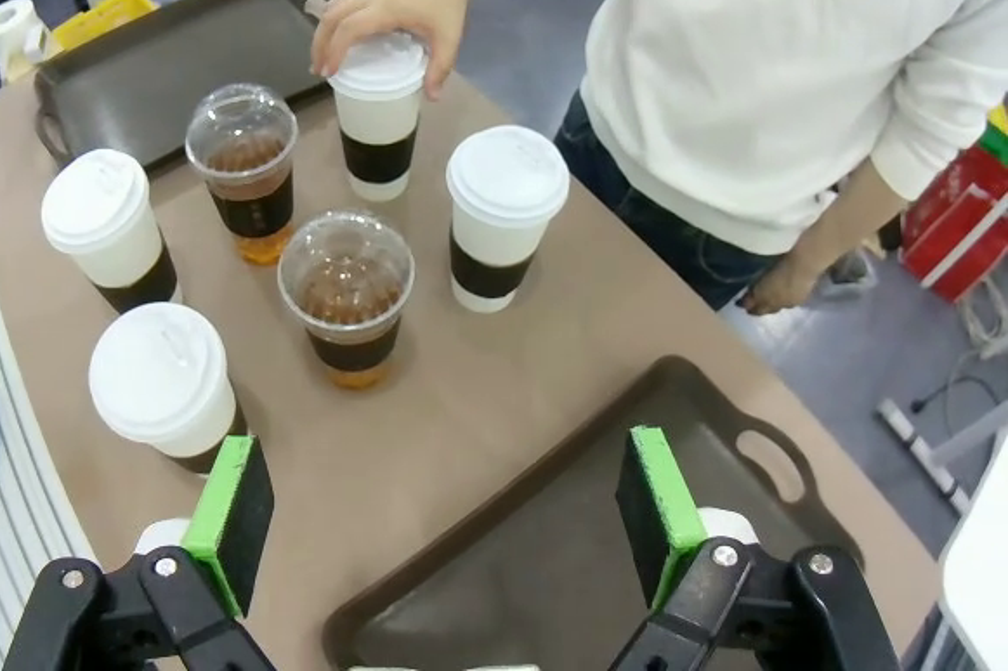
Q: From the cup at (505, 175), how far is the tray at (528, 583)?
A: about 30.9 centimetres
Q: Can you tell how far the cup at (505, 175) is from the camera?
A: about 44.0 centimetres
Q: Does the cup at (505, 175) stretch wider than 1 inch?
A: yes
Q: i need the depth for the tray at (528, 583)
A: about 44.1 centimetres
